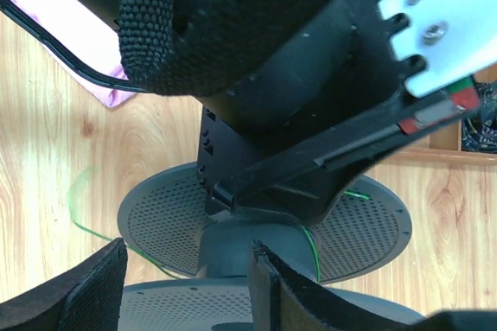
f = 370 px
How should I move, left or right, to get my gripper in line with the wooden tray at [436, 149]?
Answer:
right
How far is the wooden tray from where the picture was taken in cm? Digits only.
Answer:
41.3
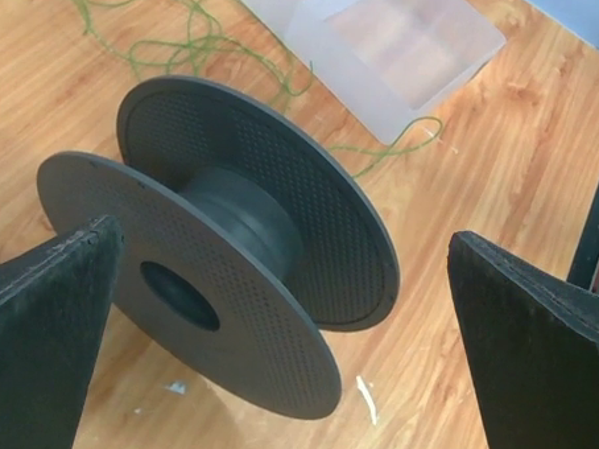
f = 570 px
How should I move, left or right, to get my gripper in line with the spool?
Answer:
left
How far is the perforated disc at [191, 126] from where the picture was taken in cm? Digits only.
Answer:
30.4
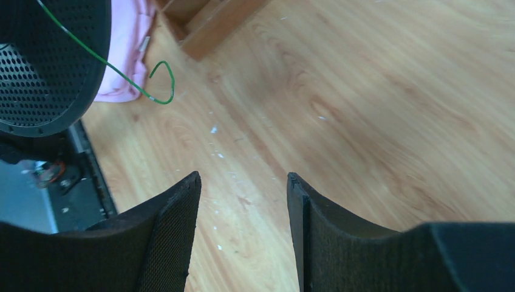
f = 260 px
How should I move, left or right, to get my gripper in line with the perforated flange?
Answer:
left
How far is the perforated flange from where the picture was taken in cm? Digits only.
Answer:
14.6
